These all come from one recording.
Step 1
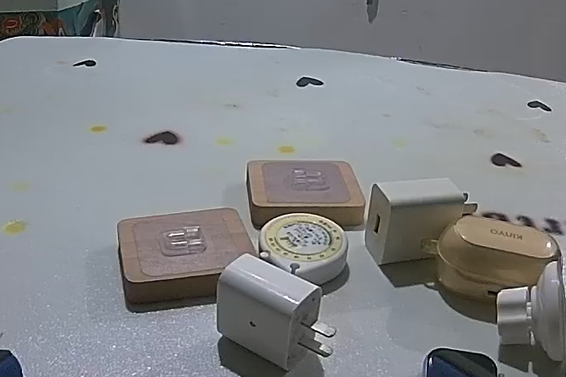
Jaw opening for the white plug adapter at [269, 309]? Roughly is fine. 51 millimetres.
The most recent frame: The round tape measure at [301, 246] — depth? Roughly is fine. 342 millimetres.
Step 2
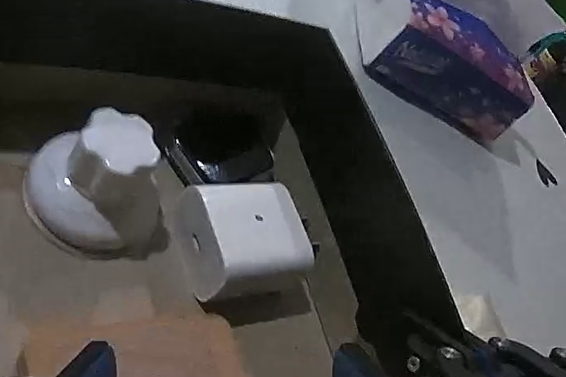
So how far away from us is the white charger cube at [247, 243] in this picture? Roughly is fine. 221 millimetres.
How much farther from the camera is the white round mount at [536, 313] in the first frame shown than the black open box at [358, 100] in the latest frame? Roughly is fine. 36 millimetres.
